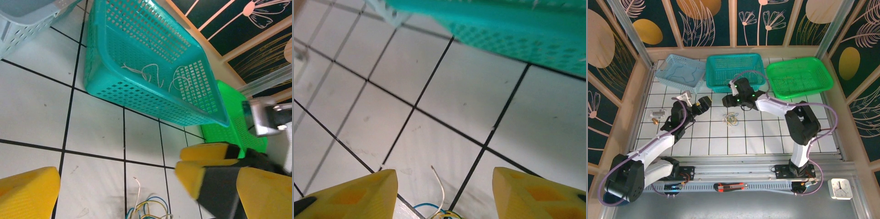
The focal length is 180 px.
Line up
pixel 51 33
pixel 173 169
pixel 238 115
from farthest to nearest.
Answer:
pixel 238 115
pixel 173 169
pixel 51 33

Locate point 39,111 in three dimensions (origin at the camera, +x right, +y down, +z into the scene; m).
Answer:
(-0.134, 0.001, 0.226)

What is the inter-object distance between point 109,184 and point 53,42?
23.6cm

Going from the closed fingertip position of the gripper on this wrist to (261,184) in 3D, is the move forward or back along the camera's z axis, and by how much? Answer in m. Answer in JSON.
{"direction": "back", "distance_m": 0.017}

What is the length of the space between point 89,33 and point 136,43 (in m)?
0.157

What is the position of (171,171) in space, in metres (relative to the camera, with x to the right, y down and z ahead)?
(0.052, 0.121, 0.362)

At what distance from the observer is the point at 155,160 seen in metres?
0.342

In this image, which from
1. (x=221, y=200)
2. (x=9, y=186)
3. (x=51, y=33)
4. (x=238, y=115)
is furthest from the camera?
(x=238, y=115)

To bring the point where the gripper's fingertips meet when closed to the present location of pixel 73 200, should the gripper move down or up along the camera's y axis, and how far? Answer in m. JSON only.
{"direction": "down", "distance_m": 0.072}

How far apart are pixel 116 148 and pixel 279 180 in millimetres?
240

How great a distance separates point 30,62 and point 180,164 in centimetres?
23.6

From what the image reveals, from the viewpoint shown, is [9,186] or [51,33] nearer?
[9,186]

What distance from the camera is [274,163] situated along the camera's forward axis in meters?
0.184

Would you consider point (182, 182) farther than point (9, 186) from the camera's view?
Yes

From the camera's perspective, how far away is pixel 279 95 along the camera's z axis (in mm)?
745

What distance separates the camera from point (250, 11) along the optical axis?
1.681ft

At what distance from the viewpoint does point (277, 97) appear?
29.37 inches

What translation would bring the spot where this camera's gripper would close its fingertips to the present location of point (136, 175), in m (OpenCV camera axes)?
(-0.015, 0.073, 0.202)

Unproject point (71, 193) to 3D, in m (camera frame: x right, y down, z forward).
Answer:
(-0.088, 0.099, 0.215)

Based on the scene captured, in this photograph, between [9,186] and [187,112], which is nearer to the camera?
[9,186]

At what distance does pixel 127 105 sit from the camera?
331 millimetres

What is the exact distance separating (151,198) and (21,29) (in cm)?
29.3

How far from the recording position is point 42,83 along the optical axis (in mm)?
243

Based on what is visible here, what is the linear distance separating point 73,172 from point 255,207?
205mm

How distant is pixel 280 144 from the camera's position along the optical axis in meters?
0.181

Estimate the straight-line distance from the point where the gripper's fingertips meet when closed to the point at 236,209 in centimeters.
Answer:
11.8

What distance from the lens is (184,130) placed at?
46.4 centimetres
